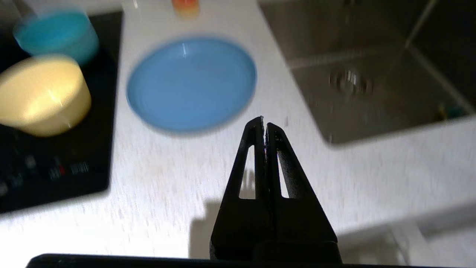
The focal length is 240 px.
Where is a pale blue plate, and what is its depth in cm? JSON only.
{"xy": [191, 83], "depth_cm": 40.2}
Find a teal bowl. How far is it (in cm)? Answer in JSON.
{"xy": [57, 35], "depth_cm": 44.6}
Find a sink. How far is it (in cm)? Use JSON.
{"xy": [372, 74], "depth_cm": 70.5}
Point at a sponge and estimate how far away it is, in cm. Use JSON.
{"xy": [451, 110], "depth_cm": 62.3}
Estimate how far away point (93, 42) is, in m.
0.41
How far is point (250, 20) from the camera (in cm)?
50.6
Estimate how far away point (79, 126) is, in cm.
36.5
